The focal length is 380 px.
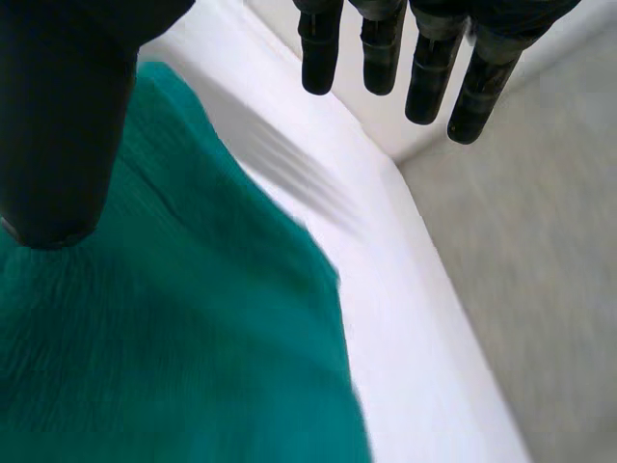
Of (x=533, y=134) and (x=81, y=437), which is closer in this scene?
(x=81, y=437)

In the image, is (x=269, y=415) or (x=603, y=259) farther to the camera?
(x=603, y=259)

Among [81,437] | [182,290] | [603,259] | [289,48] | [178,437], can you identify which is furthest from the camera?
[289,48]

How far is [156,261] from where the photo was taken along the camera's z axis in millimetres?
162

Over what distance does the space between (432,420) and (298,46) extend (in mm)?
587

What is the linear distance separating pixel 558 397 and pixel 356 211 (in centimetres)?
37.8

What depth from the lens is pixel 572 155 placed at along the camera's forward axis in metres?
0.623

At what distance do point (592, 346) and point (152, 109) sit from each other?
0.600 m

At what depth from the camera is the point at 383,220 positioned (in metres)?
0.541

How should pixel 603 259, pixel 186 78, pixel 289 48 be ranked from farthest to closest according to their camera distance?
pixel 289 48 > pixel 603 259 > pixel 186 78

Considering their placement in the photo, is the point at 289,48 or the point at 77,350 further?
the point at 289,48

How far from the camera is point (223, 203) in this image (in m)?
0.220

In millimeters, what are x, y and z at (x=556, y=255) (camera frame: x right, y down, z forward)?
(387, 41, 580)

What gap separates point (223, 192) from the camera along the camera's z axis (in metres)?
0.223

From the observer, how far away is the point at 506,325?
58.7 cm

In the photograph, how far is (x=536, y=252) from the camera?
1.970 ft

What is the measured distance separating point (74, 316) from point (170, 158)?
0.332ft

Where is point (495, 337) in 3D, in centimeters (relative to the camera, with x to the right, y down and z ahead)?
(29.7, 17.0, 59.1)

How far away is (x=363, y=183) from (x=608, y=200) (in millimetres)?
367

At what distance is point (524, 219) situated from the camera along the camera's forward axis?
2.080ft

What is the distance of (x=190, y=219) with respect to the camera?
193mm

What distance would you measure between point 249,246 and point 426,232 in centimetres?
58.1

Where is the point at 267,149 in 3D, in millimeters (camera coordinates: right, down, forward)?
(-36, -77, 368)
